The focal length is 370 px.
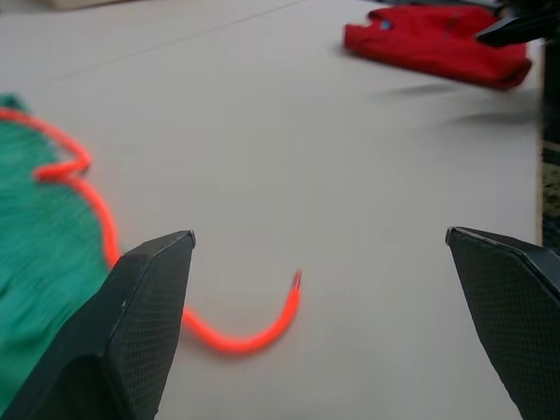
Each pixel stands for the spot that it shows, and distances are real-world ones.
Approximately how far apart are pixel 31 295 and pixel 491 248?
0.147 m

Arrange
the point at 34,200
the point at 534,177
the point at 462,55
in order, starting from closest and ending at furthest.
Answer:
the point at 34,200
the point at 534,177
the point at 462,55

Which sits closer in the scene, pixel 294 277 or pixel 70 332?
pixel 70 332

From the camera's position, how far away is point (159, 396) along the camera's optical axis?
2.85 inches

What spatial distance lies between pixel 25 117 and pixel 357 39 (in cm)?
33.7

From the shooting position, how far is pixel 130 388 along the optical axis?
0.197 feet

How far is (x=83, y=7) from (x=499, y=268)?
551 millimetres

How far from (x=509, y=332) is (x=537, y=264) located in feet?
0.049

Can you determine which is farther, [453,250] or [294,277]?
[294,277]

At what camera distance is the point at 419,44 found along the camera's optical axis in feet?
1.363

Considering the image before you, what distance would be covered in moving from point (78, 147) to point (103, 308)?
7.96 inches

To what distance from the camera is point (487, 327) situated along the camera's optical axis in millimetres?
81

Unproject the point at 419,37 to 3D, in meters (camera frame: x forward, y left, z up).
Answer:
(0.427, -0.163, 0.201)

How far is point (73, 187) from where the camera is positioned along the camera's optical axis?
0.191 meters

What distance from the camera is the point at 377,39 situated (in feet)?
1.362

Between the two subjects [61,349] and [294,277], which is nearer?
[61,349]

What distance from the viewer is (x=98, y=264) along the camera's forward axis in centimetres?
15.3

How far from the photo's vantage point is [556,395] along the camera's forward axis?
0.060 metres

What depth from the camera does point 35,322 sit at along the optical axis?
125 mm

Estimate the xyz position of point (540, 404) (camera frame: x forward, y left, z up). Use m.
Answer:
(0.064, -0.046, -0.034)

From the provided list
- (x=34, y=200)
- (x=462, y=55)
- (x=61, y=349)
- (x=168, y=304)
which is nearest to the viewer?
(x=61, y=349)

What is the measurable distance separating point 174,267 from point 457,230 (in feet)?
0.234

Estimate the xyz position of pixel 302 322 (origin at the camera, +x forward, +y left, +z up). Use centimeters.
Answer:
(16.6, -1.0, -5.0)
